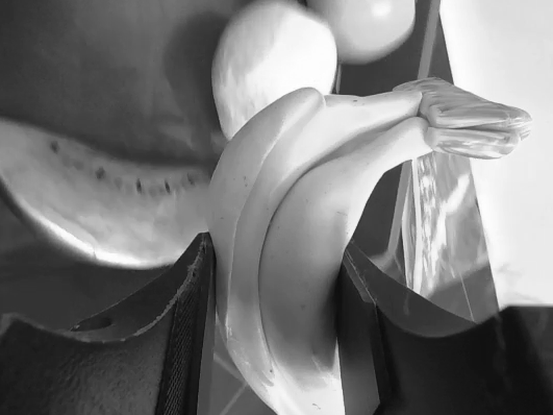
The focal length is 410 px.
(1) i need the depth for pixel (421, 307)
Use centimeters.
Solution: I'd estimate 8.3 cm.
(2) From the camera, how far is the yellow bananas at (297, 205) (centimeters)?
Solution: 11.9 cm.
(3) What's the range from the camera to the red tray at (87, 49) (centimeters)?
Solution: Close to 22.0 cm.
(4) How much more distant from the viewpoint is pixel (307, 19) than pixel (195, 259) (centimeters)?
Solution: Estimated 11.0 cm.
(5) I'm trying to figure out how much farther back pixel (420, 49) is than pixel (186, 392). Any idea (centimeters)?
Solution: Something like 20.5 cm.
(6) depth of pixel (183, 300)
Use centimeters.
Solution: Around 8.9 cm.
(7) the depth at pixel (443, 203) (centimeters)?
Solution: It's 49.2 cm away.
